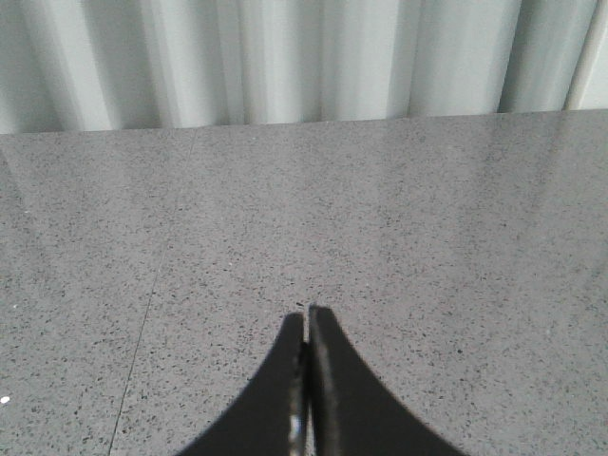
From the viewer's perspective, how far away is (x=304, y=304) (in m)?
0.385

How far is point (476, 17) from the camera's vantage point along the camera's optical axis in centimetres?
62.3

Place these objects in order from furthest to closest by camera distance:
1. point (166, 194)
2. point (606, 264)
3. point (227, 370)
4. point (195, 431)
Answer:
point (166, 194), point (606, 264), point (227, 370), point (195, 431)

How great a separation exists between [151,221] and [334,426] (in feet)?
1.451

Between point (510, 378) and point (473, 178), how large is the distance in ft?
0.905

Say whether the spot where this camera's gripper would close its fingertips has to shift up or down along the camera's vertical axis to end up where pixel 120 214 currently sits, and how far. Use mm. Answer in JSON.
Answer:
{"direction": "up", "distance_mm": 35}

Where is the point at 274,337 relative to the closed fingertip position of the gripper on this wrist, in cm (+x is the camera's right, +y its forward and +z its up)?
(-2.3, 24.0, -6.0)

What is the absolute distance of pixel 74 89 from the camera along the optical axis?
0.643 m

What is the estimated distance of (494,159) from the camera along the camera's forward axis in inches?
23.04

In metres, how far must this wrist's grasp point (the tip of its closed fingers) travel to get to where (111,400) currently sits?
0.254

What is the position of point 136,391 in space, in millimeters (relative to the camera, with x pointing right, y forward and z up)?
(-112, 321, -119)

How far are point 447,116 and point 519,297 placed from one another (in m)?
0.372

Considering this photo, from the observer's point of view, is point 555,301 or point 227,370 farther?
point 555,301

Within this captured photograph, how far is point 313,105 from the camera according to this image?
0.684m

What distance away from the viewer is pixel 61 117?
68.3cm

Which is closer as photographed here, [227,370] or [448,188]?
[227,370]

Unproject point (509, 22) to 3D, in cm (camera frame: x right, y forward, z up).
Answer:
(28.2, 63.8, 26.3)

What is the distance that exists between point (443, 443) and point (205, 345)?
0.310m

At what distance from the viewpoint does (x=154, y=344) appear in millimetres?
353

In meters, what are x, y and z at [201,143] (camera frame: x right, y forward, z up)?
(-0.132, 0.625, 0.098)

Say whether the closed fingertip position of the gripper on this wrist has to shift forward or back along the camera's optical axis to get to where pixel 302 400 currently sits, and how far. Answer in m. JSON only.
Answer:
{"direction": "back", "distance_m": 0.035}

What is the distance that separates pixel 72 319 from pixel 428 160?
0.428 meters

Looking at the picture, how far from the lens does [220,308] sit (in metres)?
0.382

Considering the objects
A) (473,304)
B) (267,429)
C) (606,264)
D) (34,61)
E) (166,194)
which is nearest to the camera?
(267,429)

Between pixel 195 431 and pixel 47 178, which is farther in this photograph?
pixel 47 178

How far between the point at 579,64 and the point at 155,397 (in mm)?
701

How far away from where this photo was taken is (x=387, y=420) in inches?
2.70
